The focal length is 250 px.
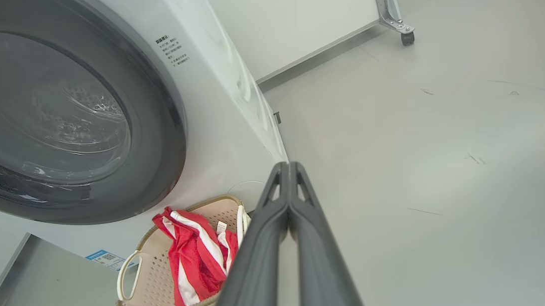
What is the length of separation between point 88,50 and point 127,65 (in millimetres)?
52

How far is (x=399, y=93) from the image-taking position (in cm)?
74.7

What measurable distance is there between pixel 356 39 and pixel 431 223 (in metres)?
0.944

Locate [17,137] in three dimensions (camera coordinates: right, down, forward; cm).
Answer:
(-50.5, -3.0, 47.7)

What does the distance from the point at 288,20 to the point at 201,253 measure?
2.855 ft

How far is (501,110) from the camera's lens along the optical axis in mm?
543

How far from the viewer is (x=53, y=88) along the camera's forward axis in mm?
427

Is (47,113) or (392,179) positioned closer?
(47,113)

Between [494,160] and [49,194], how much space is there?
0.906 meters

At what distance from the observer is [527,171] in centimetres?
43.0

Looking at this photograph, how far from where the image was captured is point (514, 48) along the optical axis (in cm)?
65.0

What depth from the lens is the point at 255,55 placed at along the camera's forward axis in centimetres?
101.8

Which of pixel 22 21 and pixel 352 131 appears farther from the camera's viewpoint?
pixel 352 131

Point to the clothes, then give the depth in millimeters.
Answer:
(194,257), 498 millimeters

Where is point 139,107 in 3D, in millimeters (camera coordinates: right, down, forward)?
(-209, -71, 393)

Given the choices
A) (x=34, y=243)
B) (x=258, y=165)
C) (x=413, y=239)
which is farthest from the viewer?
(x=34, y=243)

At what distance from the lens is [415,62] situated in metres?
0.816

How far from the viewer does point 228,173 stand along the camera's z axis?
0.543 meters
